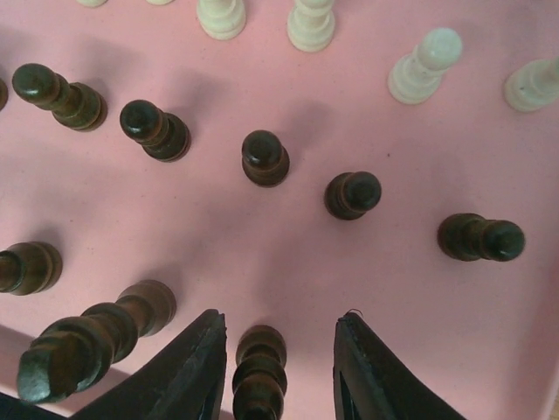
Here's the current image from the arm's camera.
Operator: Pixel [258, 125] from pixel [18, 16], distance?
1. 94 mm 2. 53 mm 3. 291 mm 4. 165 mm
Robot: 1
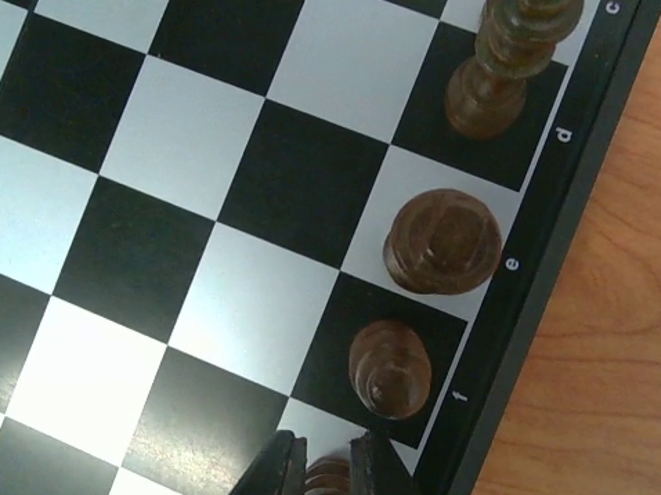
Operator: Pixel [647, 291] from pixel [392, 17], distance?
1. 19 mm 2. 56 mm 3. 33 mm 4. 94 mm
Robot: 4
